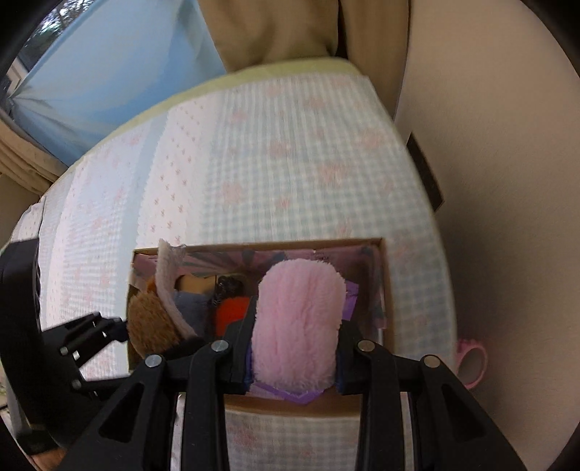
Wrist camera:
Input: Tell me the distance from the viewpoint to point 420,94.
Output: 42.4 cm.
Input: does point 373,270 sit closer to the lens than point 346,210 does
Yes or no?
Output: Yes.
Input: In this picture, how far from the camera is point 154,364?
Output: 6.2 cm.
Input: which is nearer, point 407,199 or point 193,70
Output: Point 407,199.
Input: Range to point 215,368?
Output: 6.6 cm.
